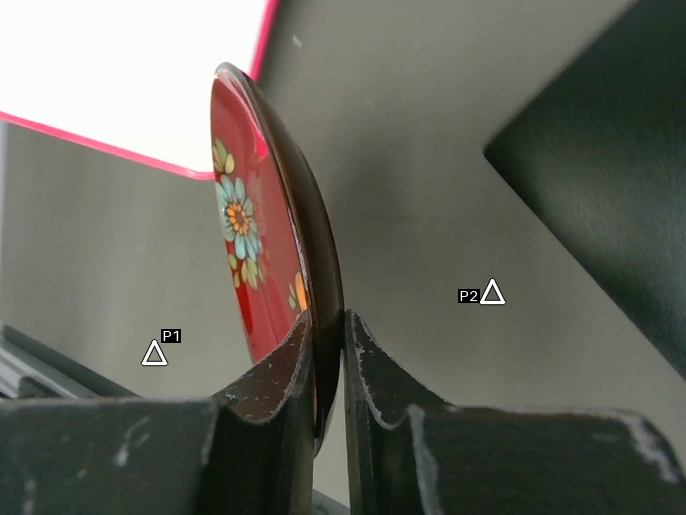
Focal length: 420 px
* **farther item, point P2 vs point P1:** point P1
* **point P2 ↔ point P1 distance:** 31.3 cm
